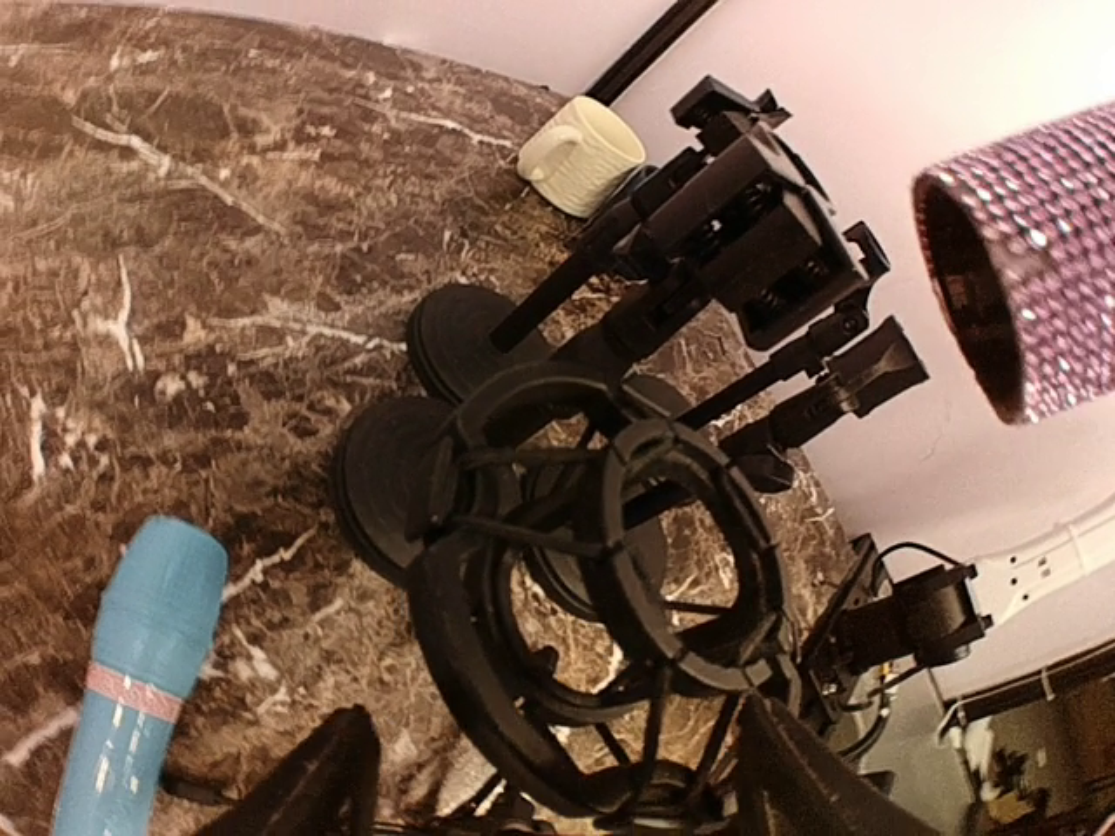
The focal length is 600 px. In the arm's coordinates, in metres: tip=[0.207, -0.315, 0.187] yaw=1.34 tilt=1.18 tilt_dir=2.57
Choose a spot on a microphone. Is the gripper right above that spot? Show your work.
Microphone: pixel (161, 605)
Going straight down, the gripper lands at: (290, 757)
Gap right in the picture ≈ -0.065 m
Gap up in the picture ≈ 0.040 m
Picture right, in the arm's axes = (cos(yaw), sin(yaw)) = (cos(1.34), sin(1.34)) = (0.229, 0.973)
Picture up, in the arm's axes = (-sin(yaw), cos(yaw)) = (-0.973, 0.229)
Move = gap right × picture right + gap up × picture up = -0.065 × (0.229, 0.973) + 0.040 × (-0.973, 0.229) = (-0.054, -0.054) m
Target = tip + move = (0.207, -0.315) + (-0.054, -0.054) = (0.153, -0.369) m
Length of the move = √((-0.054)² + (-0.054)²) = 0.076 m
Lined up (within 0.02 m)? 0.076 ≥ 0.02, so no
